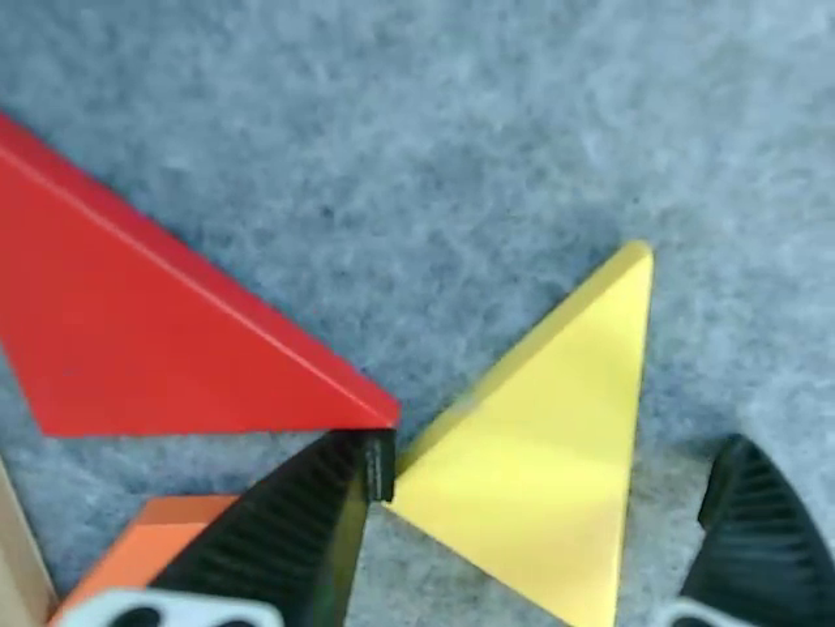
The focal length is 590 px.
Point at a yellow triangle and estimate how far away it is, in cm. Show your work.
Pixel: (514, 480)
Edges: (440, 415), (633, 437)
Span in pixels = √((633 - 440)² + (437 - 415)²) = 194 px
Real span ≈ 3.7 cm
Depth = focal length × real span / span in pixels = 590 × 3.7 / 194 = 11.3 cm
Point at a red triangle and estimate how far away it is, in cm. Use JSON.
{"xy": [128, 338], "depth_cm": 10.2}
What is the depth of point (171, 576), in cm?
7.9
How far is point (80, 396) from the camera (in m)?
0.11
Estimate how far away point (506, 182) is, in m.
0.10
